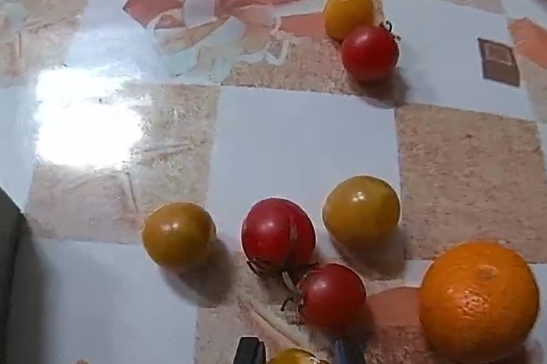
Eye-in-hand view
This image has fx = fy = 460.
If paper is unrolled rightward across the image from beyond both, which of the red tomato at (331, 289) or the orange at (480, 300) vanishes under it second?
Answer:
the orange
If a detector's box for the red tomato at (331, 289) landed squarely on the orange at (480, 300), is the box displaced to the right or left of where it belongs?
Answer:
right
